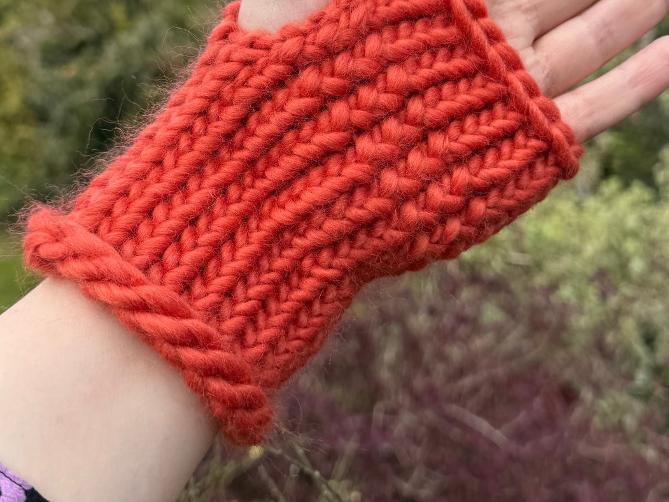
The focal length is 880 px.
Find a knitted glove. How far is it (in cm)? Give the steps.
Position in the image: (309, 178)
Edges: (118, 315), (501, 35)
Apparent size = sqrt((501 - 118)**2 + (315 - 35)**2) = 474 px
Actual size ~ 15.5 cm
Depth = focal length * actual size / apparent size = 880 * 15.5 / 474 = 28.8 cm
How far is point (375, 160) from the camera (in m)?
0.290
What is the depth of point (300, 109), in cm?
28.9
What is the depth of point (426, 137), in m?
0.299
